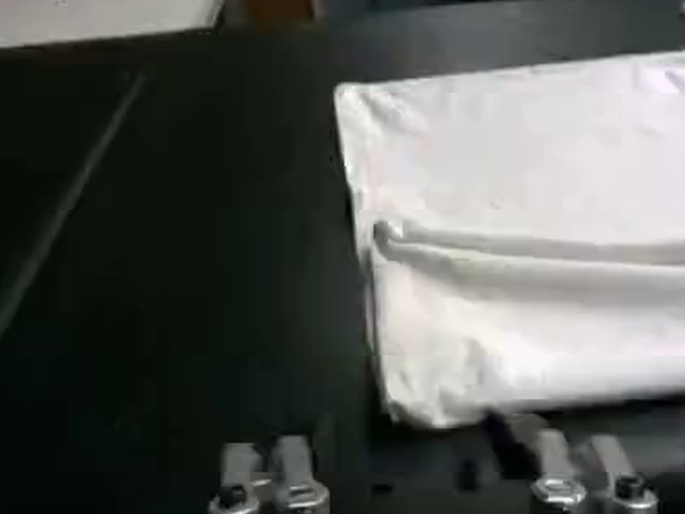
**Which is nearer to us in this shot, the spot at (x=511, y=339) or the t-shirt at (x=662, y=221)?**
spot at (x=511, y=339)

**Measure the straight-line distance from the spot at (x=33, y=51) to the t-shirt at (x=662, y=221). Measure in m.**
0.661

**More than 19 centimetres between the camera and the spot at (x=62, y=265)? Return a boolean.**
true

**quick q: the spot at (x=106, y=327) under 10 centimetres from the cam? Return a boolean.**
false

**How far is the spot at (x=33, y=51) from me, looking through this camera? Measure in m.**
0.689

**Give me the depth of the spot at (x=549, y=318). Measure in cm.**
29.4

